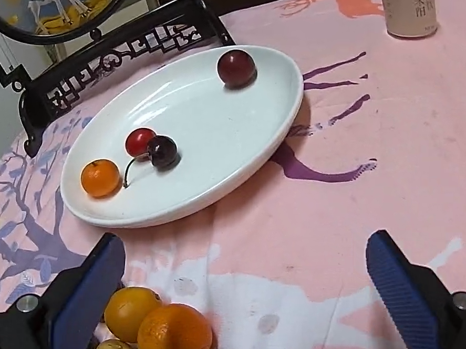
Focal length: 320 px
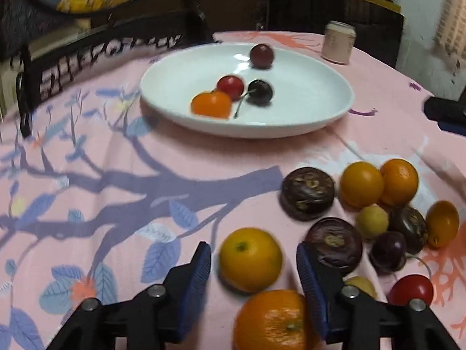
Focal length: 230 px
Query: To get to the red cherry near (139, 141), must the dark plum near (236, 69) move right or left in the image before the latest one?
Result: left
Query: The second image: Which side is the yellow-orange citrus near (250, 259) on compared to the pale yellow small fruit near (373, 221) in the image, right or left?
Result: left
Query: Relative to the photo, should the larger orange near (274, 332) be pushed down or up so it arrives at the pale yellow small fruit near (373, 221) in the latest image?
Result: up
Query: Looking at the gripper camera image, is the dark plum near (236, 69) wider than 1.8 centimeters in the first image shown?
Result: yes
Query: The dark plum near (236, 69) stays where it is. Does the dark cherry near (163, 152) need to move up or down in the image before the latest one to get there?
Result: up
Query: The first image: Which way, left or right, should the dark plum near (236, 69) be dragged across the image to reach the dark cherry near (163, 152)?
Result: left
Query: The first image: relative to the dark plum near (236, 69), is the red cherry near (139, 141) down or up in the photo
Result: down
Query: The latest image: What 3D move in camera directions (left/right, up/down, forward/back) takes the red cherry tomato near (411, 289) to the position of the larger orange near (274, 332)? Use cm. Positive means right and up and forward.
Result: -8.5, -0.1, -2.1
